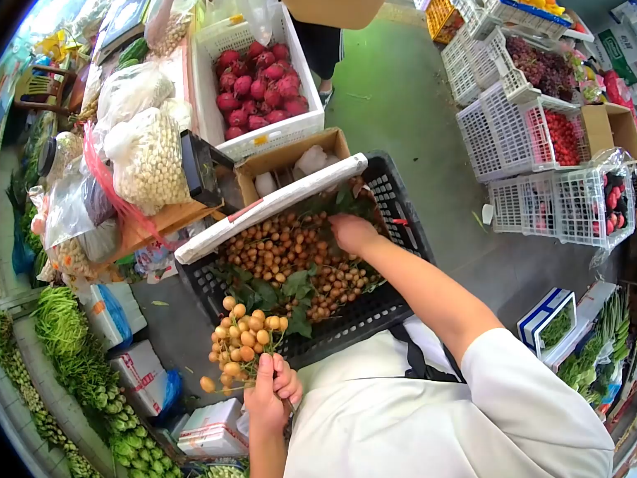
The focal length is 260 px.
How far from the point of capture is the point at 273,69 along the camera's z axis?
0.820 meters

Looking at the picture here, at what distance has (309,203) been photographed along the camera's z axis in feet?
2.214

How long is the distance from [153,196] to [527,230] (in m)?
1.593

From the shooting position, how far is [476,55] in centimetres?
96.6

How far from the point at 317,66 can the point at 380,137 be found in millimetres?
561

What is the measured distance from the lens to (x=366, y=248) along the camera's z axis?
528 mm

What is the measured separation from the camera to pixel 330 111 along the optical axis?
4.381 ft

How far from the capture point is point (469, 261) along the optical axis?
1466 millimetres

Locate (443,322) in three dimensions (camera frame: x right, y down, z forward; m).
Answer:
(0.188, 0.128, 0.337)

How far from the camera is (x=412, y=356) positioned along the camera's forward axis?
324 millimetres

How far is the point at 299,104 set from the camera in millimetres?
855

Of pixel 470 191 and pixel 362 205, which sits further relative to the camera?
pixel 470 191

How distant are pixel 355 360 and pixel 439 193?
52.03 inches

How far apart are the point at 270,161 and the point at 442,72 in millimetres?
1442

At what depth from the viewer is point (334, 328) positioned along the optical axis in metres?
0.578

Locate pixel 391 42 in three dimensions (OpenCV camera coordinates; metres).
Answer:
(0.461, -1.361, 1.315)

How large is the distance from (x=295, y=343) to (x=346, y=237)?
0.951 ft

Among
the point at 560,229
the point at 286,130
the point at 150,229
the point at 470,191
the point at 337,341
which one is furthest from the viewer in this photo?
the point at 470,191

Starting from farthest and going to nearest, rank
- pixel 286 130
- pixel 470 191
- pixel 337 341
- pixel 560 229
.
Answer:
1. pixel 470 191
2. pixel 560 229
3. pixel 286 130
4. pixel 337 341

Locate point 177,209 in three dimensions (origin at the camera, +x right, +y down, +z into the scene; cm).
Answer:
(-34.9, -7.1, 55.5)

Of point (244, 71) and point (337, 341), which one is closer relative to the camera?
point (337, 341)

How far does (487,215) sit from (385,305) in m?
1.213

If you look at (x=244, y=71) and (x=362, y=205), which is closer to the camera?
(x=362, y=205)
